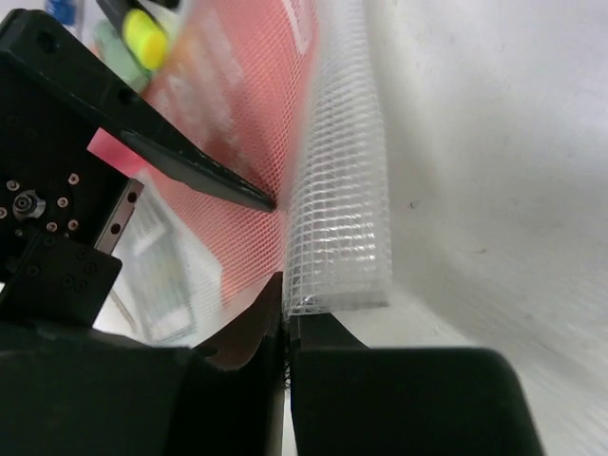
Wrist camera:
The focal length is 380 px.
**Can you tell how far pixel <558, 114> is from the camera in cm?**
about 12.0 centimeters

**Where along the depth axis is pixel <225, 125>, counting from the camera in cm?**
about 22.0 centimeters

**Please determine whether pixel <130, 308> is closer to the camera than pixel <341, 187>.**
no

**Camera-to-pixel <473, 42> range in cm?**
about 13.3 centimeters

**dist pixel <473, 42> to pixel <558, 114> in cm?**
about 3.9 centimeters

